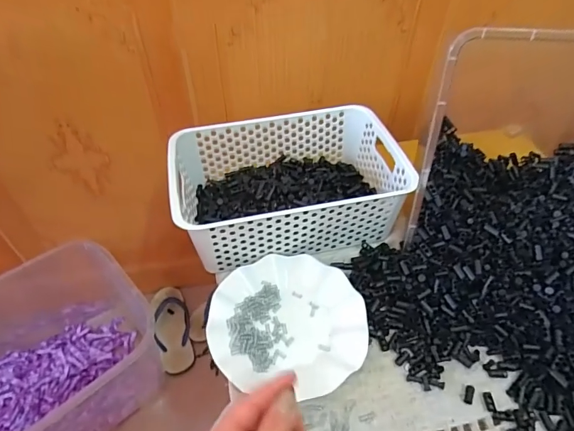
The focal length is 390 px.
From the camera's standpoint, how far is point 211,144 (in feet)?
1.965

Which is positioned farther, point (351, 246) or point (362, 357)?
point (351, 246)

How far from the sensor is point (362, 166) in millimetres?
640

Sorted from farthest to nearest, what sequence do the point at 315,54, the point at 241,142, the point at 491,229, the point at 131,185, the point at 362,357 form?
the point at 131,185
the point at 315,54
the point at 241,142
the point at 491,229
the point at 362,357

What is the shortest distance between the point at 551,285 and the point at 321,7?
51.2 cm

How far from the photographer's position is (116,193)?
810 mm

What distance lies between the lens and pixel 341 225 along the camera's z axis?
0.517 metres

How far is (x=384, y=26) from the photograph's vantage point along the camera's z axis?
2.143 feet

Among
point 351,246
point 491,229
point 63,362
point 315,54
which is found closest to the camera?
point 491,229

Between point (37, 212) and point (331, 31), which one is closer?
point (331, 31)

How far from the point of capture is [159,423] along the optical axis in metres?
0.869

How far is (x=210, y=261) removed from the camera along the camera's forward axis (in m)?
0.511

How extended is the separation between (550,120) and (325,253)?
24.17 inches

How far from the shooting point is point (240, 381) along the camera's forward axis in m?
0.418

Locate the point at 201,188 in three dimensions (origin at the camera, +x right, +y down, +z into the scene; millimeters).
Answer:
(-137, -43, 632)

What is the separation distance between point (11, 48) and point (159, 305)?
2.154 ft

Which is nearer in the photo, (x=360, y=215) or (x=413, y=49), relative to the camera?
(x=360, y=215)

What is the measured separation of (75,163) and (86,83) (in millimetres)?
170

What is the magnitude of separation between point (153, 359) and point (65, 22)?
0.706m

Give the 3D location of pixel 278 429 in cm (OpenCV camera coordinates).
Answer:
(-0.7, 17.0, 31.0)

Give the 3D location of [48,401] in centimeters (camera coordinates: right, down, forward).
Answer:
(-50.5, 39.2, 82.6)

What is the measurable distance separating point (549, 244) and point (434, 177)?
153 mm

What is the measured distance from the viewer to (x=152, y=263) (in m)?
0.999
